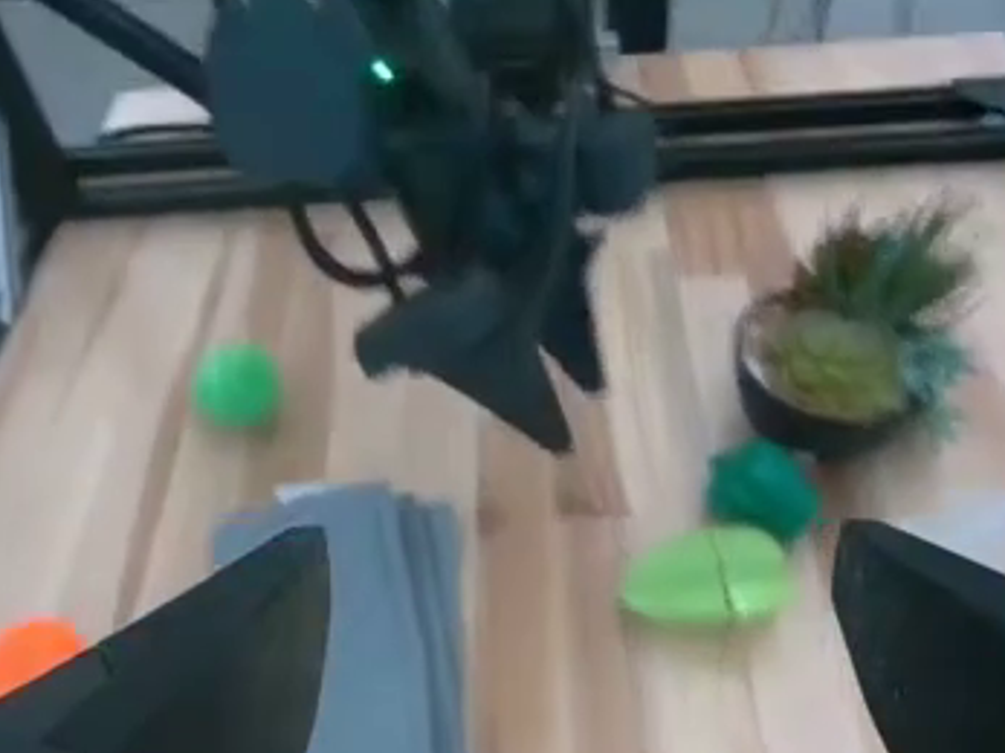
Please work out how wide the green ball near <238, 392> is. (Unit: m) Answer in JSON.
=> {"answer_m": 0.051}
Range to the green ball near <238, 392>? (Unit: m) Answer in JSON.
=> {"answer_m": 0.541}
